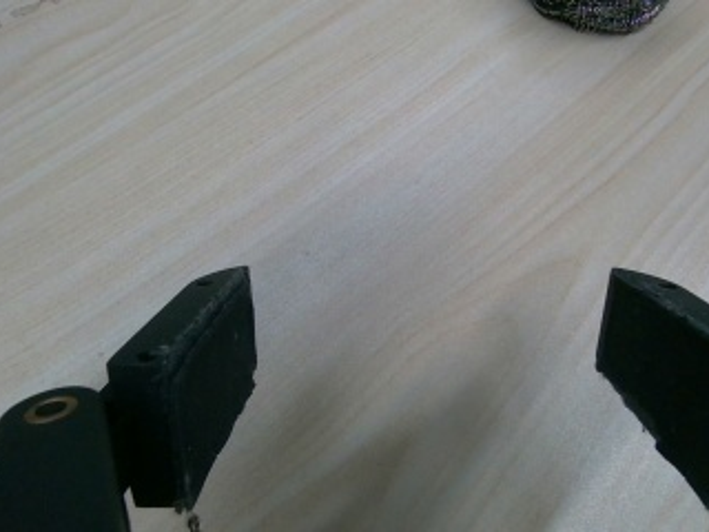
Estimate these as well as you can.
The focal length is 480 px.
1. Based on this photo, what's the distance between the spot at (320,366) and the spot at (384,282) (cm)?
3.0
2. How far is the spot at (419,291) from me, looking through this camera (cm)?
13.9
3. The spot at (320,366) — depth (cm)?
13.2
4. Give the depth of the spot at (244,45) relative to the camera. Use cm.
17.4
5. Check the photo: how much farther is the spot at (448,83) than the spot at (384,282) (cm)?
2.7
6. Find the distance between the spot at (218,231) and the camera. Use cm.
14.7
